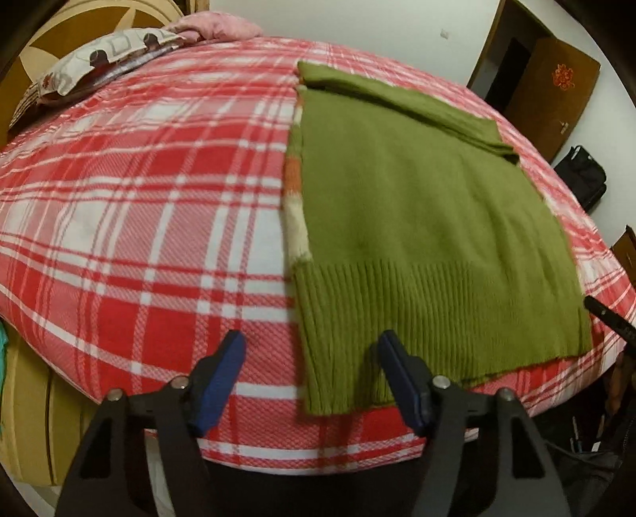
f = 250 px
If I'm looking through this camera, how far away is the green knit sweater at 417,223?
5.6 in
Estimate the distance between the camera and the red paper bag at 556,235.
Not in view
